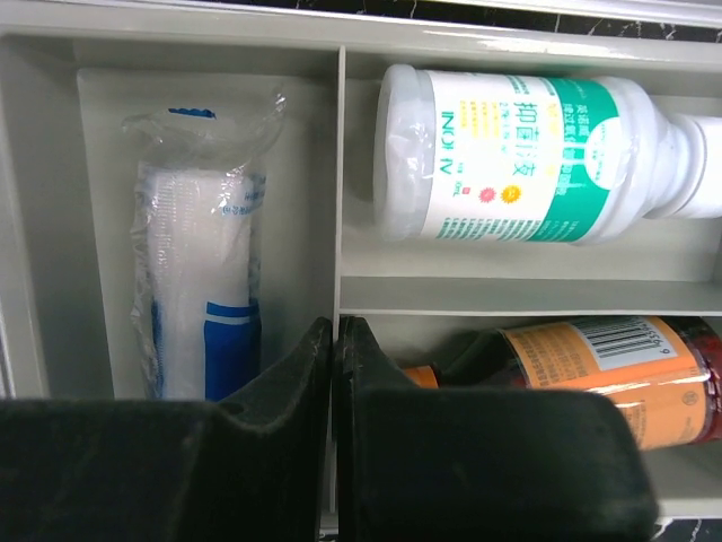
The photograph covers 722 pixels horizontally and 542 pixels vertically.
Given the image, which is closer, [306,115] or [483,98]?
[483,98]

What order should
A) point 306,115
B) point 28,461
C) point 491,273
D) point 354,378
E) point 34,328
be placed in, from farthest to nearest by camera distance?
point 491,273 → point 306,115 → point 34,328 → point 354,378 → point 28,461

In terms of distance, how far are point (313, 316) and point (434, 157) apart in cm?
8.0

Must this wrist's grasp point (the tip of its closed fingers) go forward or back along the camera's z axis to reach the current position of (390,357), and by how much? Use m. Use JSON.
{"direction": "forward", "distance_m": 0.022}

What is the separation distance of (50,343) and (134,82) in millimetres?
78

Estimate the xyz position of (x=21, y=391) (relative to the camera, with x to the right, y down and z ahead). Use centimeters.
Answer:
(-9.0, 3.1, 11.6)

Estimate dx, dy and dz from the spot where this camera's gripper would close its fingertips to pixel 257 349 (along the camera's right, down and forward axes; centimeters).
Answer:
(-2.5, 0.6, -1.0)

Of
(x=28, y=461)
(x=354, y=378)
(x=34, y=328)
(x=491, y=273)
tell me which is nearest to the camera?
(x=28, y=461)

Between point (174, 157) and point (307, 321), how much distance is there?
0.072 m

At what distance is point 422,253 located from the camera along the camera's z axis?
5.97 inches

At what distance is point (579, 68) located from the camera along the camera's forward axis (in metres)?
0.115

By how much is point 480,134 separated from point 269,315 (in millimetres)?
96

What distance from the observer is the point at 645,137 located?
0.109 m

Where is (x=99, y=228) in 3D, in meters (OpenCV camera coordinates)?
(-0.083, -0.015, 0.140)

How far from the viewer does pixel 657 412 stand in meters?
0.132

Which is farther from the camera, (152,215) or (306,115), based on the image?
(306,115)

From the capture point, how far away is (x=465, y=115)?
104 millimetres

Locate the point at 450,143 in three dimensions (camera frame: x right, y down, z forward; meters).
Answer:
(0.021, -0.031, 0.103)

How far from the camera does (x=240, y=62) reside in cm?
11.8

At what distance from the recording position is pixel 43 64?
0.371 ft

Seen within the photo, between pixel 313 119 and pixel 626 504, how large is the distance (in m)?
0.130

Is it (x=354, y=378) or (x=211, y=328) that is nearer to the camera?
(x=354, y=378)

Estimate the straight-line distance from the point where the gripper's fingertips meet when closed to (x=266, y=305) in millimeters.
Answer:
29

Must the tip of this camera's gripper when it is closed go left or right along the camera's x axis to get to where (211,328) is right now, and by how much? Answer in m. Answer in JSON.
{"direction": "left", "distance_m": 0.034}

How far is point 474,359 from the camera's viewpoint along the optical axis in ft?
0.497

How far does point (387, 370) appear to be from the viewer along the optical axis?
94mm

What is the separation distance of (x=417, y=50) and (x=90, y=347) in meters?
0.130
